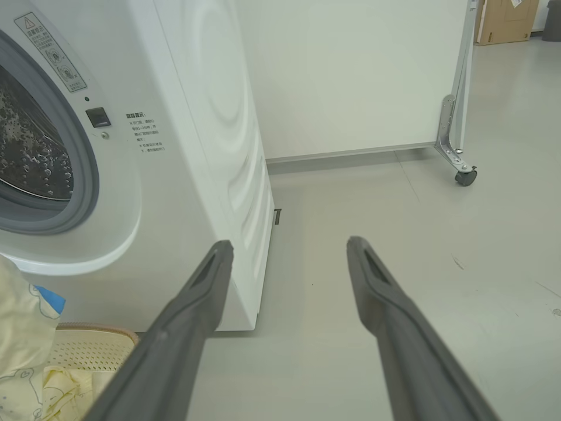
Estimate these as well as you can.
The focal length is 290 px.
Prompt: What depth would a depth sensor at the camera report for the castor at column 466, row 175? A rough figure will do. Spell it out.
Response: Thirty-three inches.

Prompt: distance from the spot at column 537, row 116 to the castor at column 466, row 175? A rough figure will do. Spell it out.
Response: Twenty-six inches.

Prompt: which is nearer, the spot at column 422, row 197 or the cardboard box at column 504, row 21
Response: The spot at column 422, row 197.

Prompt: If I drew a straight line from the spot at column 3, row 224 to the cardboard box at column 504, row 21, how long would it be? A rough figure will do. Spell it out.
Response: One hundred twenty-six inches.

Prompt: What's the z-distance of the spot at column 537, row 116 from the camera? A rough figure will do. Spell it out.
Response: Forty-five inches.

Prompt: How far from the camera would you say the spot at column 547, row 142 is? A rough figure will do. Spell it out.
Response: Thirty-eight inches.

